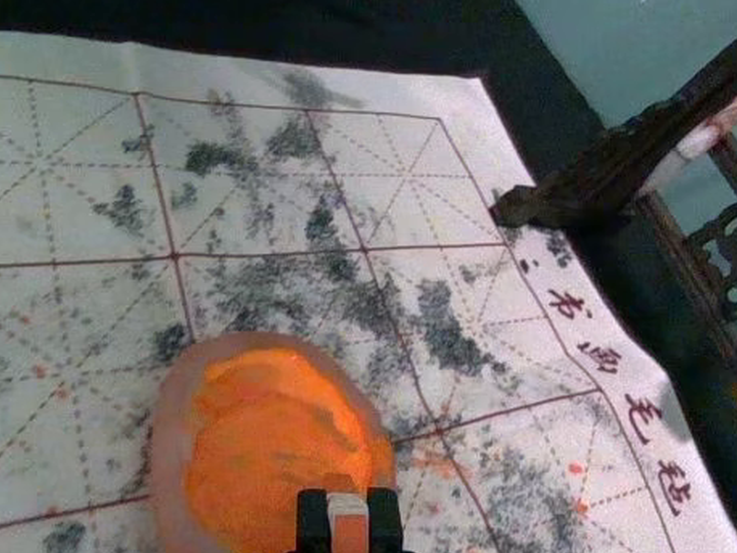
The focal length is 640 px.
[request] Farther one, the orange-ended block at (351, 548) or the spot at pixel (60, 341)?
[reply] the spot at pixel (60, 341)
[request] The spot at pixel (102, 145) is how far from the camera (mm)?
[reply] 286 mm
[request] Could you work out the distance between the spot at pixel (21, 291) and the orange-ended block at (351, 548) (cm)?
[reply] 16.5 cm
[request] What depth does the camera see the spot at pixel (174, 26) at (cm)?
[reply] 35.5 cm
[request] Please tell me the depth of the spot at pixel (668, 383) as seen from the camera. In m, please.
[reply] 0.350 m
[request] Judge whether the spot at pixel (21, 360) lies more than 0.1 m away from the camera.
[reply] yes
